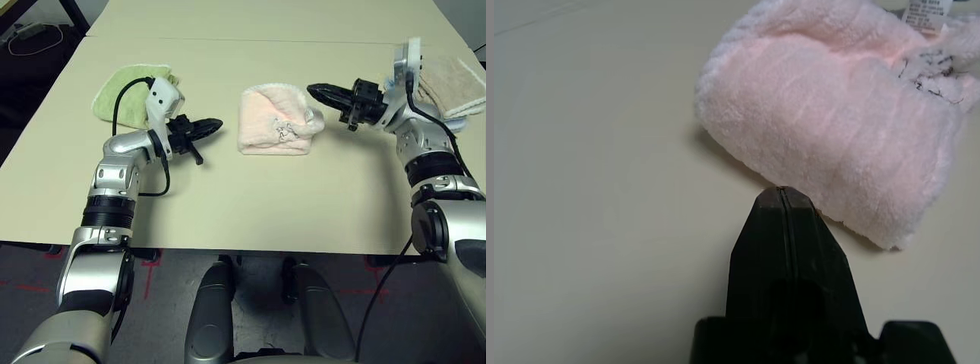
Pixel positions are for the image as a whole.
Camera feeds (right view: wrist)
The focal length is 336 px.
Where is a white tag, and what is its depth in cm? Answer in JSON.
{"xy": [928, 8], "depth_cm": 22.0}
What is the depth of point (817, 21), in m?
0.185
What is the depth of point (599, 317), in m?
0.147
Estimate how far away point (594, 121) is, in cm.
23.2
